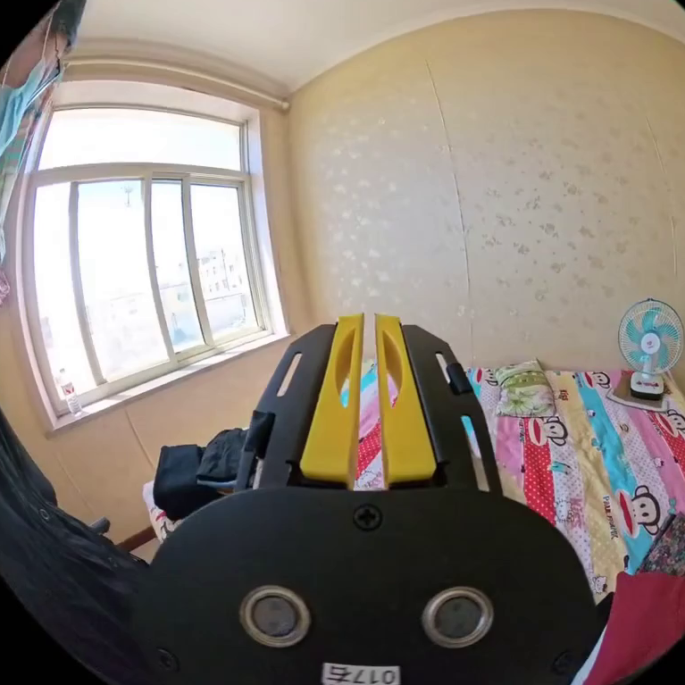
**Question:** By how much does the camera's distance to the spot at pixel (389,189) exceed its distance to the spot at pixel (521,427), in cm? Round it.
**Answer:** 70 centimeters

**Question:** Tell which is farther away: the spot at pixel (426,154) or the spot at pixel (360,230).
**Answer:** The spot at pixel (360,230)

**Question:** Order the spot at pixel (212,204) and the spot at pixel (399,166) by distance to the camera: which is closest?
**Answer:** The spot at pixel (399,166)

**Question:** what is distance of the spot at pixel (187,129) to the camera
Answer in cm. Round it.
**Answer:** 164 centimeters

